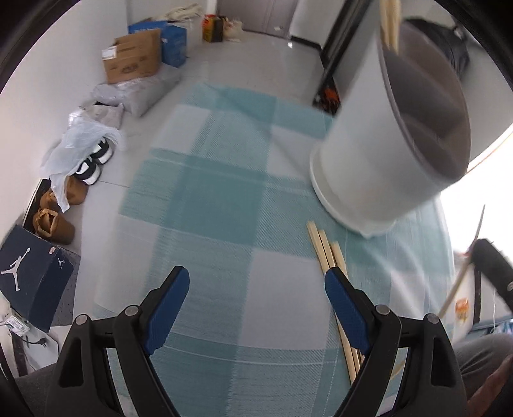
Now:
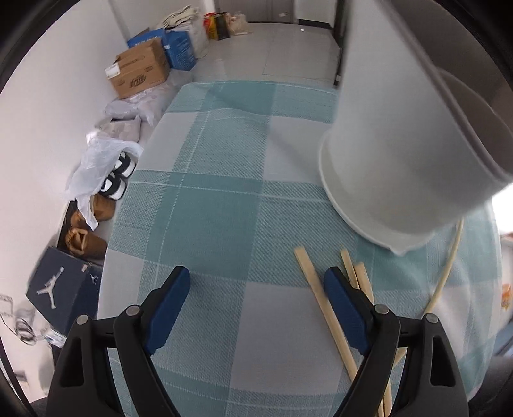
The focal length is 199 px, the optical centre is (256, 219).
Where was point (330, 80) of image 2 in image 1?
[308, 98]
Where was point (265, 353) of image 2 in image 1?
[268, 310]
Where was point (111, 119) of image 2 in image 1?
[96, 102]
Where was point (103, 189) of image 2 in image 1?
[78, 172]
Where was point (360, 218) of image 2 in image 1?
[339, 207]
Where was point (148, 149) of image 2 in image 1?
[167, 133]
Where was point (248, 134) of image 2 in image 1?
[254, 136]
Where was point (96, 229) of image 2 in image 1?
[67, 212]
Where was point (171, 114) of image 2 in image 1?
[188, 107]
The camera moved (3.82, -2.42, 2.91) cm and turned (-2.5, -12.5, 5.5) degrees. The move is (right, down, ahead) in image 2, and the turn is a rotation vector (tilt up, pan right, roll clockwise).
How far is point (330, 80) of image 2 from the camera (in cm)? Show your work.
In image 1: (308, 98)
Lens distortion: too large to triangulate
Depth ≈ 83.1 cm
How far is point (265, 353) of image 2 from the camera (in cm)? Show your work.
In image 1: (268, 310)
Lens distortion: too large to triangulate
Depth ≈ 10.2 cm
